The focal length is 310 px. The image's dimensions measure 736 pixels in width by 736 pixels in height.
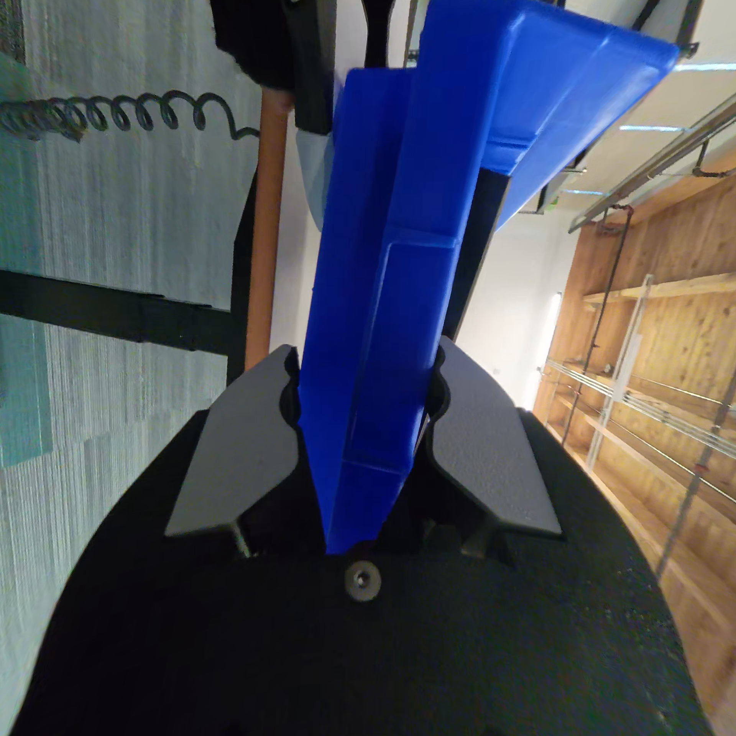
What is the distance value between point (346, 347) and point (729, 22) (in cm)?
350.3

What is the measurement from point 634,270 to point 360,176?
617.6cm

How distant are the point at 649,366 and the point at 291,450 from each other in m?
5.22

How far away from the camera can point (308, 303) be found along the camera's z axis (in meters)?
0.44

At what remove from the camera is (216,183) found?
122.8 centimetres

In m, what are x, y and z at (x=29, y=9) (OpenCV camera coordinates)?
(-0.728, -0.771, 0.664)

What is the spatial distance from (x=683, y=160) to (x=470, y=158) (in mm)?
4743

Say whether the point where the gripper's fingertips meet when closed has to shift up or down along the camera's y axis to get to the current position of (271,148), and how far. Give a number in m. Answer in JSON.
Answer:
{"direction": "up", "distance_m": 0.218}

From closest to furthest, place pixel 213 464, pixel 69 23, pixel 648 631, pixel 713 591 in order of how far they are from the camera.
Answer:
pixel 648 631 → pixel 213 464 → pixel 69 23 → pixel 713 591

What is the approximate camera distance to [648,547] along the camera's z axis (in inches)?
128.30

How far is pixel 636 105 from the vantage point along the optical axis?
8.618ft

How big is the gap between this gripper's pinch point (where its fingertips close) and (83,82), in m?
1.18

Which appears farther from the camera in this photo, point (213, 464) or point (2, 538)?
point (2, 538)

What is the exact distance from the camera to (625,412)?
4.15 m

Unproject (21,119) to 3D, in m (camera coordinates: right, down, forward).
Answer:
(-0.653, -0.467, 0.582)

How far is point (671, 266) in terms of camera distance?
3.83m

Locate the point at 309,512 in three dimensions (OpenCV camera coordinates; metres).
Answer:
(-0.015, 0.038, 0.080)

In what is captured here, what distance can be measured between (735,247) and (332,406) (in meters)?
4.74

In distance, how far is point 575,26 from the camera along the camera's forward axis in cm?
7.6

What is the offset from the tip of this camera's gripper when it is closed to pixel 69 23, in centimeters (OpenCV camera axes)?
(-70.2, -80.1, 58.4)

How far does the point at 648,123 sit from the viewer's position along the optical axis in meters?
2.83

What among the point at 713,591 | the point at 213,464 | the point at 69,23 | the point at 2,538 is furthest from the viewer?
the point at 713,591

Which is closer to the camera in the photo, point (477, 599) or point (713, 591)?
point (477, 599)

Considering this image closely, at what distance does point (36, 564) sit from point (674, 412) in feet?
14.25

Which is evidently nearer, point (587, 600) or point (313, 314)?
point (587, 600)

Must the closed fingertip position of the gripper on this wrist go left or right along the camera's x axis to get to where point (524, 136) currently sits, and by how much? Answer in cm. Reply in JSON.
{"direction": "right", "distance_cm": 6.0}

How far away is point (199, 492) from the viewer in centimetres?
6.8
